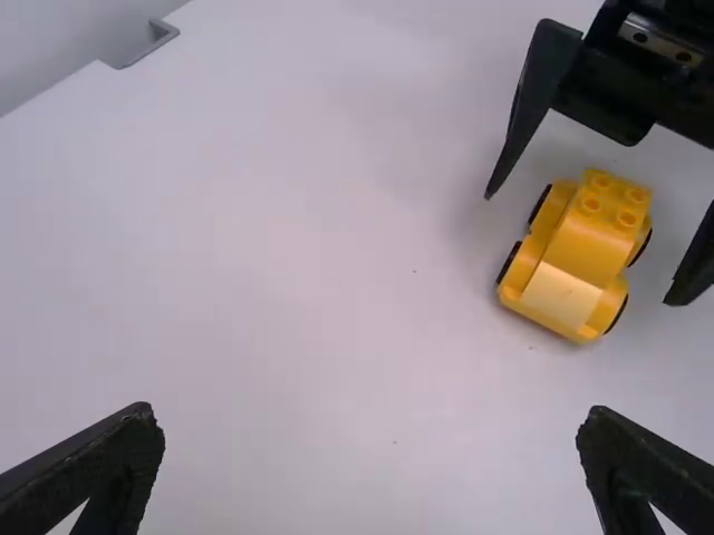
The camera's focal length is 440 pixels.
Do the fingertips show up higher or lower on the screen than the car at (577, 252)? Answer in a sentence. In the camera image, the fingertips appear lower than the car at (577, 252).
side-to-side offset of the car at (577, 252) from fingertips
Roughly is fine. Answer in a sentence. That's 10 centimetres right.
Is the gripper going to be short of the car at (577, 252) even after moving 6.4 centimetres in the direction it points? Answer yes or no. yes
